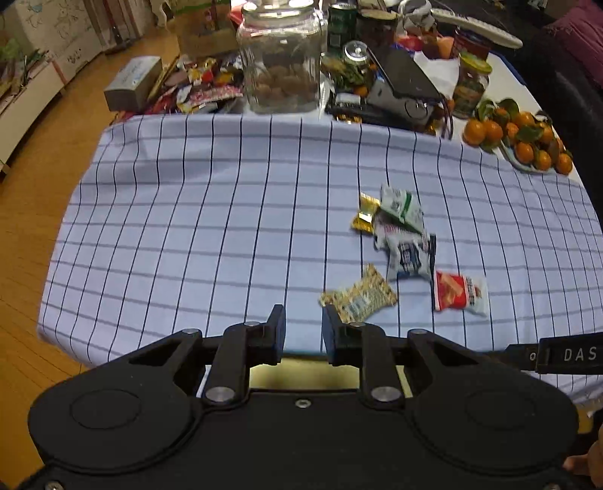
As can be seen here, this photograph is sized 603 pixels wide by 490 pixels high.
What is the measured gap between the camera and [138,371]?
0.202 feet

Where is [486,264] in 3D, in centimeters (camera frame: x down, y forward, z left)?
(2.4, 31.1, -23.7)

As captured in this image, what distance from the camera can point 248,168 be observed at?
14.92 inches

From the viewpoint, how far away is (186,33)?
17.62 inches

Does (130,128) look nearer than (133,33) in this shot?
Yes

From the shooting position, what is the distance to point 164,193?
0.37 metres

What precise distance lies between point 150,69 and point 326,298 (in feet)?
1.75

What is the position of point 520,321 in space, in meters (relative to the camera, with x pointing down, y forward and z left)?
(0.096, 0.273, -0.277)

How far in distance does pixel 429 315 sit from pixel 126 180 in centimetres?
45.9

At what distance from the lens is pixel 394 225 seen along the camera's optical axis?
1.056ft

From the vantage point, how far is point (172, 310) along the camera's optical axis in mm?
295

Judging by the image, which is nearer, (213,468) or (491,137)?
(213,468)

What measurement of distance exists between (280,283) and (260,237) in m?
0.06

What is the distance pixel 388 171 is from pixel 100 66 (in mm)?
2343

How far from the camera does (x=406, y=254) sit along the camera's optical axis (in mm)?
292

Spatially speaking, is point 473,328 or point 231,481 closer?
point 231,481

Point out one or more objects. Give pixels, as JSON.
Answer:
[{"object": "wooden floor", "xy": [34, 181]}, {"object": "large clear glass jar", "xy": [281, 68]}]

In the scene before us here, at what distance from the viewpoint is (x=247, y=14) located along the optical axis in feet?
0.96
